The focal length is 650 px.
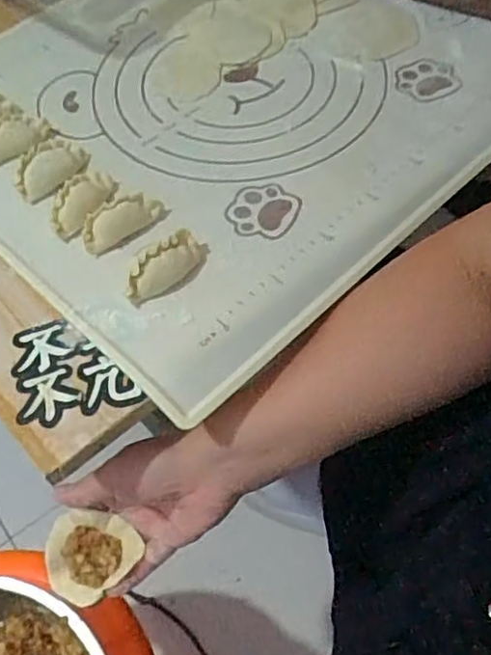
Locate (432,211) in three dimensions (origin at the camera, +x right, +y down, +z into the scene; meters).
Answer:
(0.129, -0.079, 0.453)

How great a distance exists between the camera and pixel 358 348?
1.293 ft

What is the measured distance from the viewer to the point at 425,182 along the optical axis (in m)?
0.460

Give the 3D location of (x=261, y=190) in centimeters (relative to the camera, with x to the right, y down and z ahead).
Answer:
(1.1, -9.5, 45.9)

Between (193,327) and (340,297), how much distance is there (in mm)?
97

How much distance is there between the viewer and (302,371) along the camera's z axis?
399 millimetres

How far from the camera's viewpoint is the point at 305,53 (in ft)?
1.797

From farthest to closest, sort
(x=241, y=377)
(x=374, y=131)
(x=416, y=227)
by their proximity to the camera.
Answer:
(x=374, y=131), (x=416, y=227), (x=241, y=377)

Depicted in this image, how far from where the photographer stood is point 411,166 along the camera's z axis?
1.533ft

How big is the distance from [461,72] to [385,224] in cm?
17.0

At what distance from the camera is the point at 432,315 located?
0.385m

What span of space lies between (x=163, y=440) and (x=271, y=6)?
391mm

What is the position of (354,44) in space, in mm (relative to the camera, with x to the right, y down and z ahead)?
(89, -231, 545)

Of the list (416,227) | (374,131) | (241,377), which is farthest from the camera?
(374,131)

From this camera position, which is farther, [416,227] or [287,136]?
[287,136]

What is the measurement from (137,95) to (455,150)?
0.833 ft

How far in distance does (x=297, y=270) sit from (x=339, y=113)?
0.157m

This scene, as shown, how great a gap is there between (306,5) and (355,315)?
1.061ft

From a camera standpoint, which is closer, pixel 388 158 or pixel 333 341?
pixel 333 341

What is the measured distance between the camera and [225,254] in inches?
16.95

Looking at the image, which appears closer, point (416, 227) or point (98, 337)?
point (98, 337)

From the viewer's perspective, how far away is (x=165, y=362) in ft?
1.273

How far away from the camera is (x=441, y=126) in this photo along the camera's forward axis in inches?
19.44
